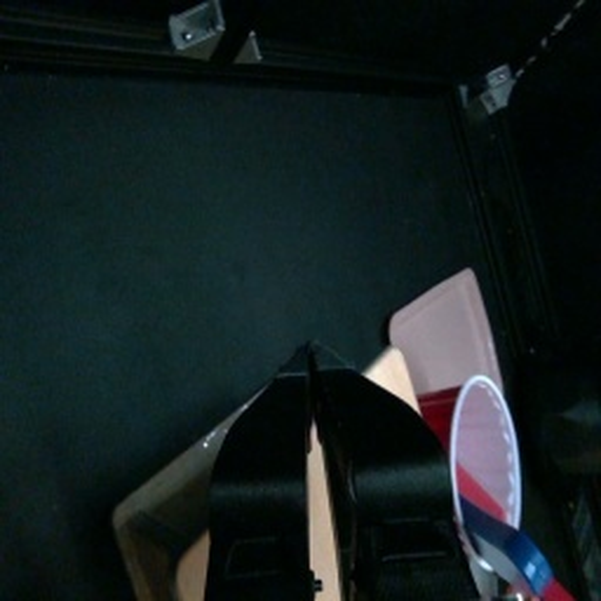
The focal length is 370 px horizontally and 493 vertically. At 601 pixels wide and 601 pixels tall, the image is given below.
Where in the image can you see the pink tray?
(447,329)

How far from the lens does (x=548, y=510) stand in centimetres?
59.0

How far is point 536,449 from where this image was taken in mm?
534

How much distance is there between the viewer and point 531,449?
54.4 centimetres

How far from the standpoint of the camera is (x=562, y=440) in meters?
0.50
